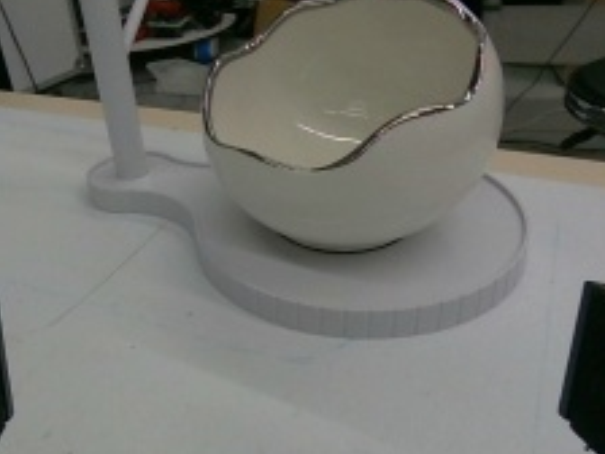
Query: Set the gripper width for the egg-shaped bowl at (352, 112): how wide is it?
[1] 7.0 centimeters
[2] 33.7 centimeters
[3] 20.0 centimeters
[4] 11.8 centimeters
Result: [4]
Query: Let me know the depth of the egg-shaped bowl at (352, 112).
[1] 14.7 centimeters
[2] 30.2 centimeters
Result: [2]
